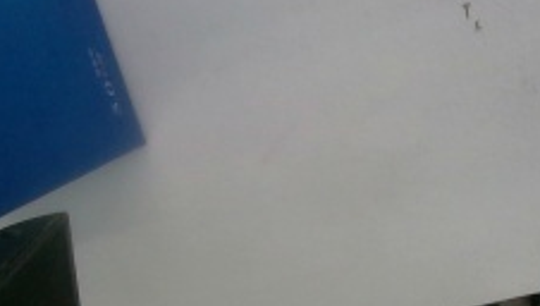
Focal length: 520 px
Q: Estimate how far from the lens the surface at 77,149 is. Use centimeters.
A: 20.3 cm
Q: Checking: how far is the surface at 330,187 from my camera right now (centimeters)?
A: 28.9 cm
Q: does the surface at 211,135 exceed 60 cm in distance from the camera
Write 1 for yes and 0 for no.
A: 0
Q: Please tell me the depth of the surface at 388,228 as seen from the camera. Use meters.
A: 0.291 m
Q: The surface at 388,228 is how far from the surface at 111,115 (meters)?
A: 0.160 m
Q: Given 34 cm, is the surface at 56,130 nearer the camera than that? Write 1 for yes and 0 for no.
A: 1
